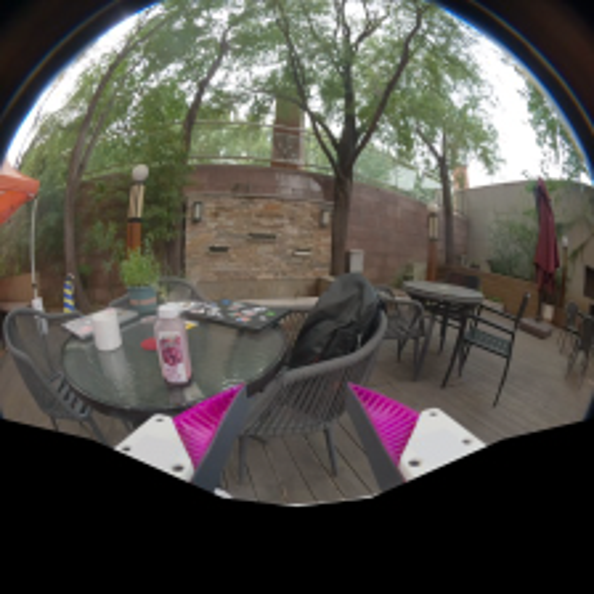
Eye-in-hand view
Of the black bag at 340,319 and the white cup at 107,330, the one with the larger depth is the black bag.
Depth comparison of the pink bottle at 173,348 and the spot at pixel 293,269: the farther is the spot at pixel 293,269.
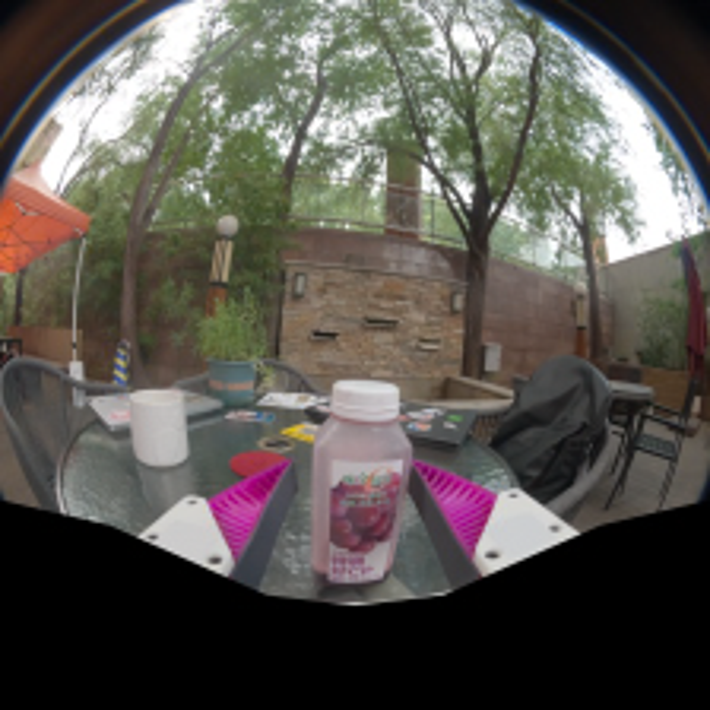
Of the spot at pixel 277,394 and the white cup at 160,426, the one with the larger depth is the spot at pixel 277,394.
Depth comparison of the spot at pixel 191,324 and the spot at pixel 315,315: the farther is the spot at pixel 315,315.
